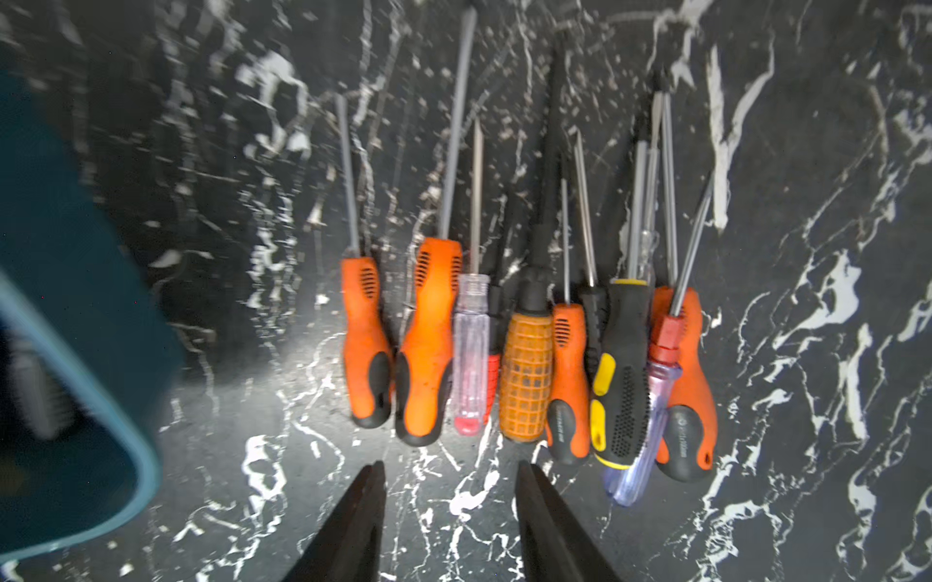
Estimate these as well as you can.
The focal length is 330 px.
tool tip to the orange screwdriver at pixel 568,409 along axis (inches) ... 2.6
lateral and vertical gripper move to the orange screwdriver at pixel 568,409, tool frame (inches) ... right: 2.3 and down: 1.5
